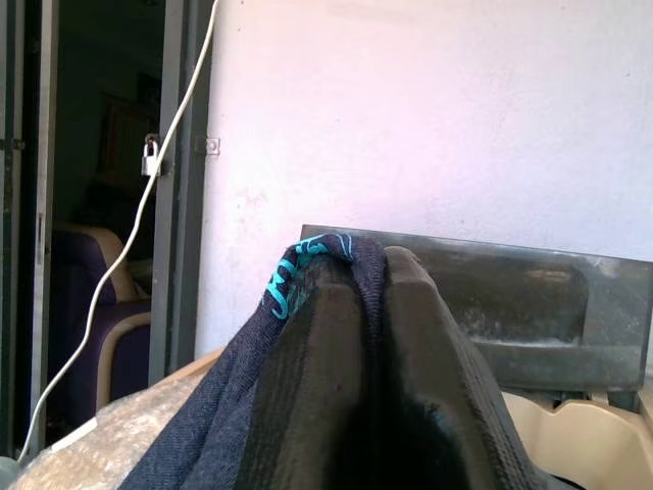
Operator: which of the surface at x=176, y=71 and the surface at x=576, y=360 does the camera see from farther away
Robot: surface at x=176, y=71
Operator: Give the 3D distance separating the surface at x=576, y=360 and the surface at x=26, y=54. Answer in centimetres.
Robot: 142.4
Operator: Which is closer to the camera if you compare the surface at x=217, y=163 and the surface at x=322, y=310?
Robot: surface at x=322, y=310
